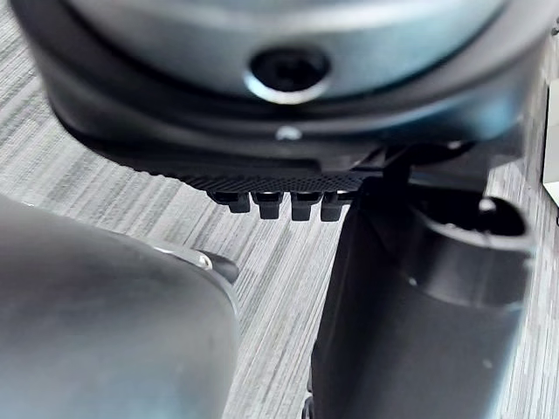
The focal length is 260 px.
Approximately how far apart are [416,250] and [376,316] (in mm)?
14

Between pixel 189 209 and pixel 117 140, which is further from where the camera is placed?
pixel 189 209

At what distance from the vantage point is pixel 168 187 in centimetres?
53.5

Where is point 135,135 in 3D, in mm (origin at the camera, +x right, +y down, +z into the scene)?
(-26, -15, 44)

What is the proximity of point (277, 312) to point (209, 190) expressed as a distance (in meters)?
0.543

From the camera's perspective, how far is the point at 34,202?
456 mm

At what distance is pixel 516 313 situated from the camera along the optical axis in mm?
42

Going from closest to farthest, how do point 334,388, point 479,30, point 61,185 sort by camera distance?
point 479,30
point 334,388
point 61,185

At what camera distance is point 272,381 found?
57.6 cm

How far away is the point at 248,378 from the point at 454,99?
24.75 inches

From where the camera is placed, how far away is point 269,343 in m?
0.584

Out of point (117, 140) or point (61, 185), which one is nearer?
point (117, 140)

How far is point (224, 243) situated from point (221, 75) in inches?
21.30

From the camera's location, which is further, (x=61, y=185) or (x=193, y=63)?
(x=61, y=185)

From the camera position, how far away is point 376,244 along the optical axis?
0.155 ft

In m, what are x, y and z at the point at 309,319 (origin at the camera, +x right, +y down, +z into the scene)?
(0.044, 0.224, 0.629)

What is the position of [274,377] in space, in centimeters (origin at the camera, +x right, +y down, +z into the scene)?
(-3.7, 33.1, 57.9)

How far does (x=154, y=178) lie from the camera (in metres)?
0.529

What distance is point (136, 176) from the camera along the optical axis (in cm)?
51.9

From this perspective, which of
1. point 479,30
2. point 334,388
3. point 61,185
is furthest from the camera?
point 61,185

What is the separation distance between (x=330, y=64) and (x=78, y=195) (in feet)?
1.957

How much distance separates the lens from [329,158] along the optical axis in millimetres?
47
